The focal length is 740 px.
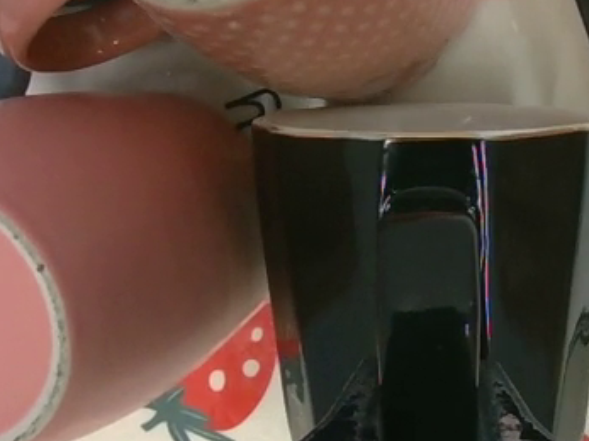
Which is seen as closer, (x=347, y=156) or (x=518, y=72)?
(x=347, y=156)

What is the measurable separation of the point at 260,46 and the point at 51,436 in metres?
0.083

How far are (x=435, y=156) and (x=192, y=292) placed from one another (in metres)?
0.065

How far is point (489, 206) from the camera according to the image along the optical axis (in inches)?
5.43

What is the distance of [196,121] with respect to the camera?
198 mm

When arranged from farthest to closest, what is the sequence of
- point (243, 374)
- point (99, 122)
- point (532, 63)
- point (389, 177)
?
point (243, 374) > point (532, 63) > point (99, 122) > point (389, 177)

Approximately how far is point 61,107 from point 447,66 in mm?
102

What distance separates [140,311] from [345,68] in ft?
0.216

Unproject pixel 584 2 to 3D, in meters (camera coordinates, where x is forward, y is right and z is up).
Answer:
(0.189, 0.077, 0.059)

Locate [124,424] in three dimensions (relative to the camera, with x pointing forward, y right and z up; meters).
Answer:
(0.256, -0.056, -0.069)

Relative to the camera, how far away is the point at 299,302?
158mm

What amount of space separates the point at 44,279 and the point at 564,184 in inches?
3.86

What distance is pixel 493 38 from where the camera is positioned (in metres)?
0.206

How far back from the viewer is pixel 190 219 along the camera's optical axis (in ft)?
0.567

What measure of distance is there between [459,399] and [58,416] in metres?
0.073

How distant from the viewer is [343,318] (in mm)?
151

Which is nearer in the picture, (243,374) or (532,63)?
(532,63)

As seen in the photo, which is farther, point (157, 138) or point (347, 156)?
point (157, 138)

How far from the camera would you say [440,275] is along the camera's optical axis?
125mm

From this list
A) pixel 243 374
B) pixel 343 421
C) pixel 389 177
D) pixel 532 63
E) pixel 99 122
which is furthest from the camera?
pixel 243 374

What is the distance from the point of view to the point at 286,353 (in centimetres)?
16.8

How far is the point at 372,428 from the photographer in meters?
0.104

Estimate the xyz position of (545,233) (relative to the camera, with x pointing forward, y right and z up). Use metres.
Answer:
(0.144, 0.051, -0.002)
